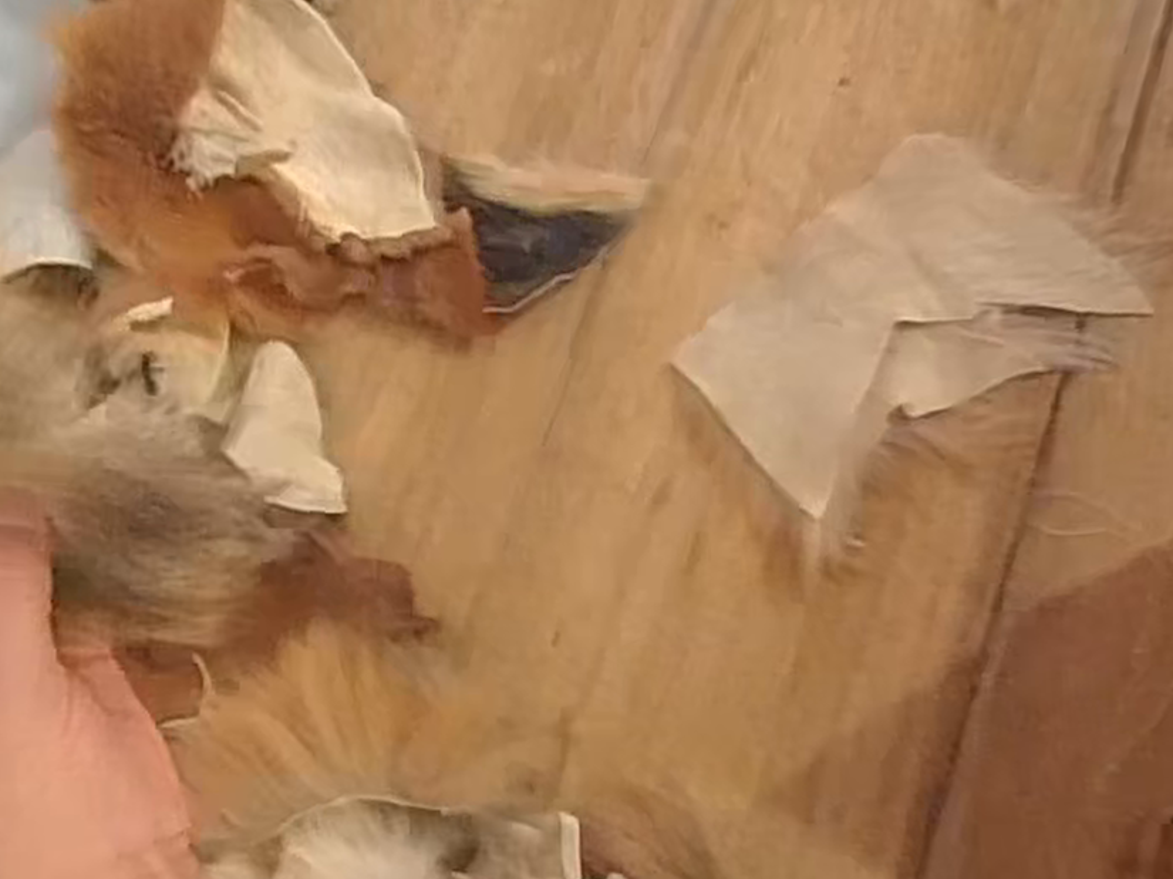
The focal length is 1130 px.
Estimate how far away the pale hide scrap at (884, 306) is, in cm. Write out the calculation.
Endpoints: (753, 460), (1067, 202)
Physical size ≈ 18.6 cm
Size in the image = sqrt((1067 - 753)^2 + (460 - 202)^2) = 406 px
Distance from the camera = focal length * physical size / size in the image = 1130 * 18.6 / 406 = 51.8 cm
